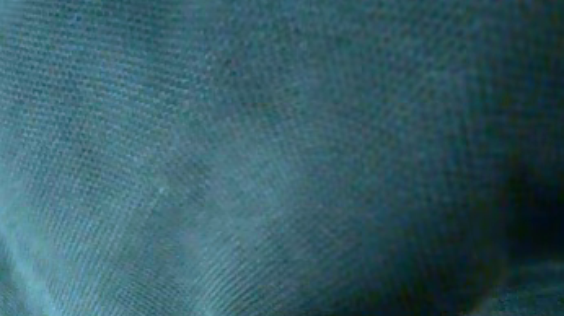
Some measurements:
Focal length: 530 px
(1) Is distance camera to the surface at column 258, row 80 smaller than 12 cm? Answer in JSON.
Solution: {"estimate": true}
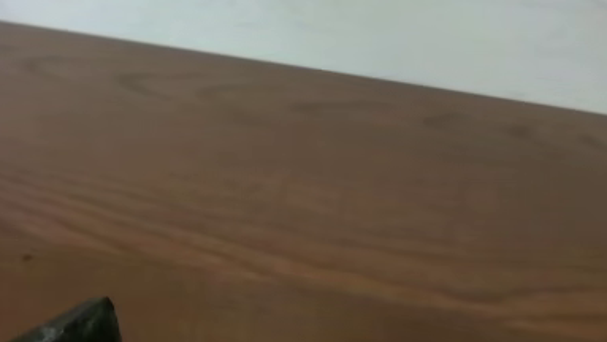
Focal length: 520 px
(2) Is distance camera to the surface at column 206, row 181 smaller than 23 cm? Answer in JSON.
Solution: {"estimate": false}
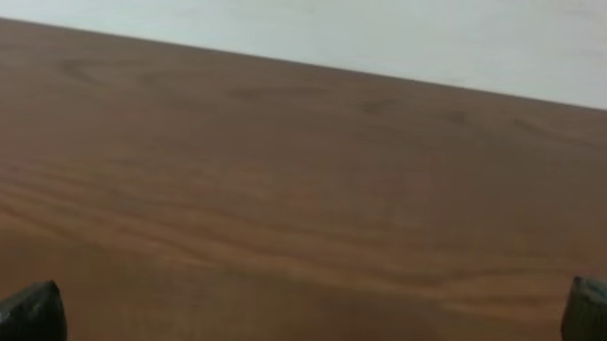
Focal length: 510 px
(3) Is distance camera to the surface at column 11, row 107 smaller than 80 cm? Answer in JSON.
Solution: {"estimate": true}
